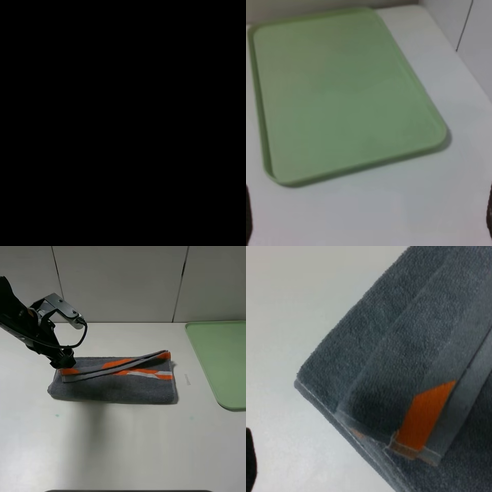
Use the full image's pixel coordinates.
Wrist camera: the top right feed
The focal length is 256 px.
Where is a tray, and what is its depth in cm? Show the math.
Pixel: (343, 92)
Opposite edges: (258, 108), (418, 81)
Apparent size = √((418 - 258)² + (108 - 81)²) = 162 px
True size ≈ 28.5 cm
Depth = focal length × true size / apparent size = 256 × 28.5 / 162 = 45.0 cm
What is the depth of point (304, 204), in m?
0.341
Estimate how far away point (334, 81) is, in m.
0.468
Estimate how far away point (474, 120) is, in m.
0.431
